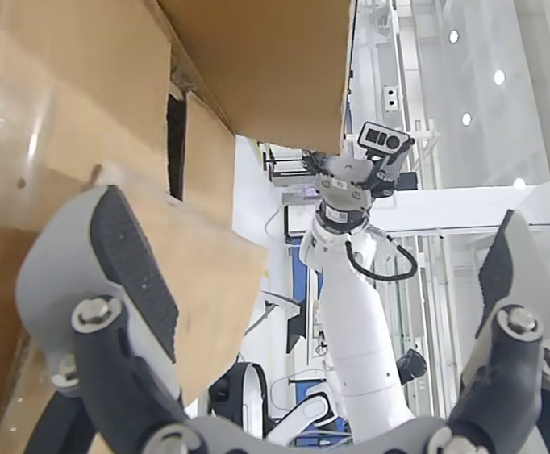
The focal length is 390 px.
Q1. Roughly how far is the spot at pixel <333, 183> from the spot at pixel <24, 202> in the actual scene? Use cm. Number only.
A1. 34.4

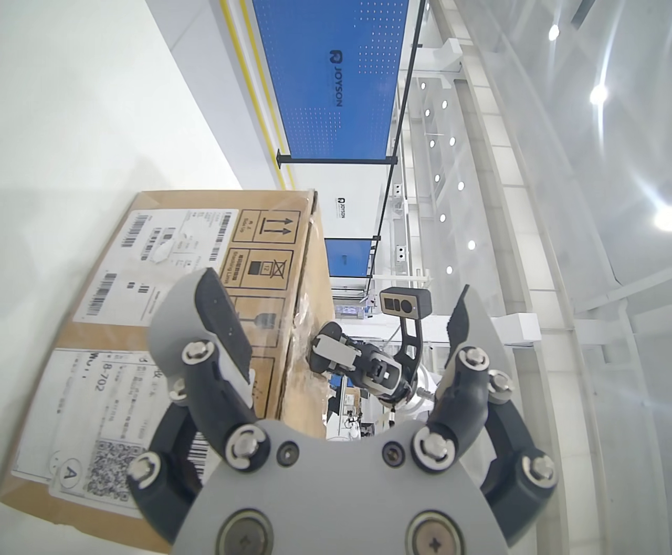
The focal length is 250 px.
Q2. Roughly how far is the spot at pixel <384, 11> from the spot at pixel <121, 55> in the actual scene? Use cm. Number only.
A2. 189.6

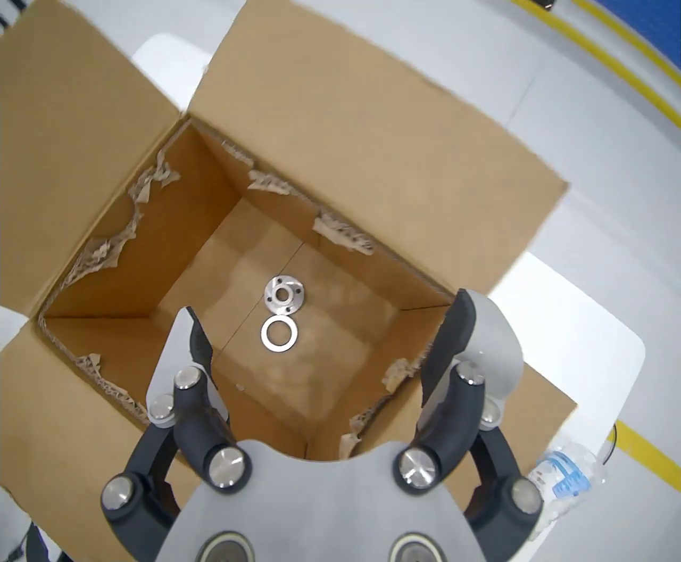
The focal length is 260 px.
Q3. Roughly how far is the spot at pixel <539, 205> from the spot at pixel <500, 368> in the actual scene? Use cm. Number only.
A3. 18.0

